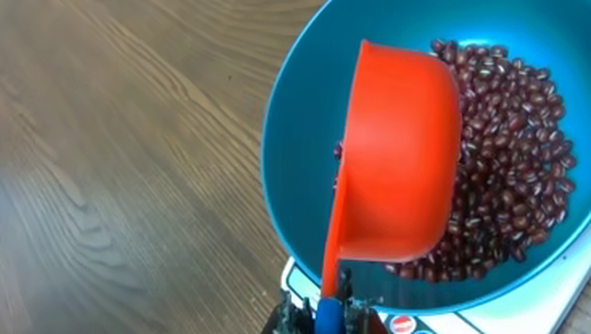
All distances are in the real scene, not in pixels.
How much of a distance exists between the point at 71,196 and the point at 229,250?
0.804 feet

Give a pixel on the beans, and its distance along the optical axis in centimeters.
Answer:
(516, 162), 23.4 centimeters

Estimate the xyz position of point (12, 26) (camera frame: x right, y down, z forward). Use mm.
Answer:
(-426, -213, 816)

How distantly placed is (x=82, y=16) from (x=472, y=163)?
59.1 cm

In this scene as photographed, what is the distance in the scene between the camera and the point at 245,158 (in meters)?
0.42

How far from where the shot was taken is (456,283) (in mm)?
236

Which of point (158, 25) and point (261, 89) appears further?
point (158, 25)

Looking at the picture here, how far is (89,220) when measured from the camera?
1.736ft

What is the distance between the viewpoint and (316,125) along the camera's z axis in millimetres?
286

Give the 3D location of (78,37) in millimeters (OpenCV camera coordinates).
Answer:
(-268, -161, 665)

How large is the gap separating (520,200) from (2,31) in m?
0.85

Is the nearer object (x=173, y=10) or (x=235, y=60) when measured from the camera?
(x=235, y=60)

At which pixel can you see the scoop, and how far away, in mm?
(393, 162), 133 mm

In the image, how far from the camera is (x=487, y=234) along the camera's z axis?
234 mm

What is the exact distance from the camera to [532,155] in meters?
0.23

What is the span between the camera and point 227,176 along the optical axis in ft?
1.39

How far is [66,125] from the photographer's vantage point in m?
0.61

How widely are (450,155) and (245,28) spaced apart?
0.36 m

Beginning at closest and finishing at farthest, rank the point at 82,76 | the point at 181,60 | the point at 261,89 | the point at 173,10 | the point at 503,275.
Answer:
the point at 503,275, the point at 261,89, the point at 181,60, the point at 173,10, the point at 82,76
